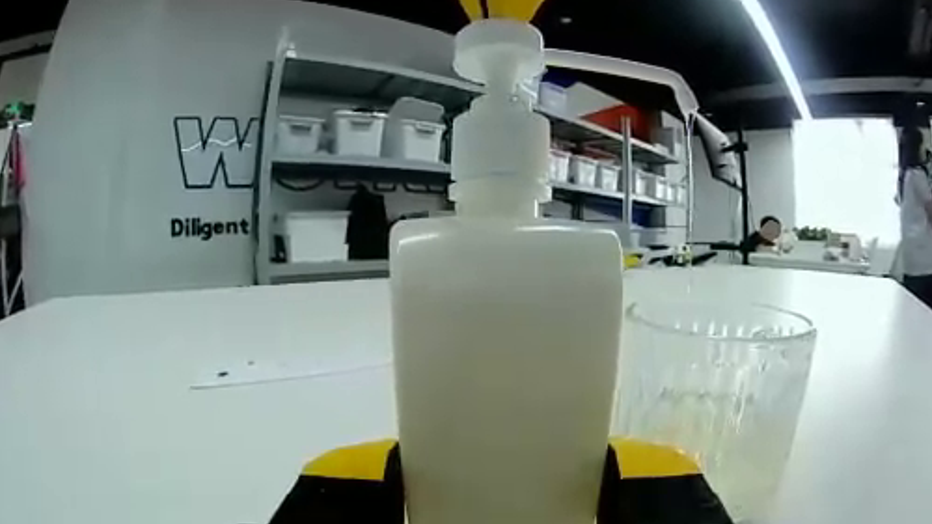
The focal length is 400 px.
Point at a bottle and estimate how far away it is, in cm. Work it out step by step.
Location: (507, 297)
Endpoints: (392, 303), (621, 303)
Apparent size = 621 − 392 = 229 px
Physical size ≈ 5.3 cm
Depth = focal length × physical size ÷ apparent size = 400 × 5.3 ÷ 229 = 9.3 cm
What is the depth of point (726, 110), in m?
4.292
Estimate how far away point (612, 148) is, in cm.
371.6
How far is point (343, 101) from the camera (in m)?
2.254
